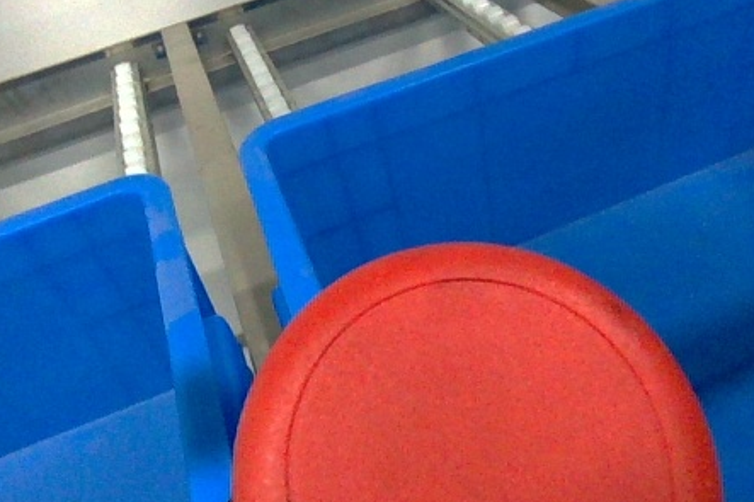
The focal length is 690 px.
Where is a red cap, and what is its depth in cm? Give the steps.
Position in the image: (472, 431)
Edges: (240, 427), (707, 427)
Apparent size = 707 − 240 = 467 px
True size ≈ 4.9 cm
Depth = focal length × true size / apparent size = 690 × 4.9 / 467 = 7.2 cm
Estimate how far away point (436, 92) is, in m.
0.397
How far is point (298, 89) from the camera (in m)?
1.035
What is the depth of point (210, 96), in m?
0.767
